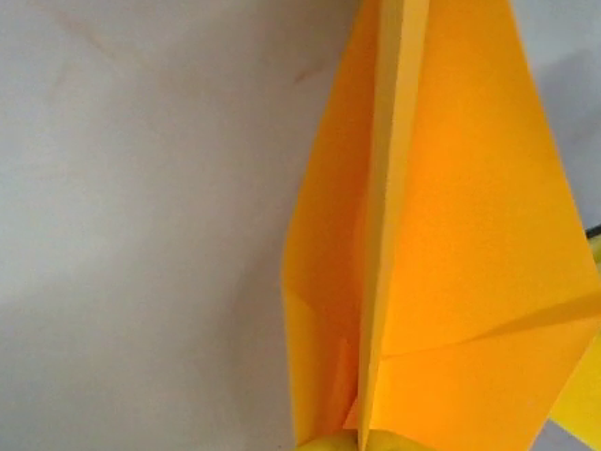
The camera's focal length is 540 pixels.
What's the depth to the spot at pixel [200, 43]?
9.1 cm
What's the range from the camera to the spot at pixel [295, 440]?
11.1 cm
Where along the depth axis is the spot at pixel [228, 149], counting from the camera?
9.6 cm
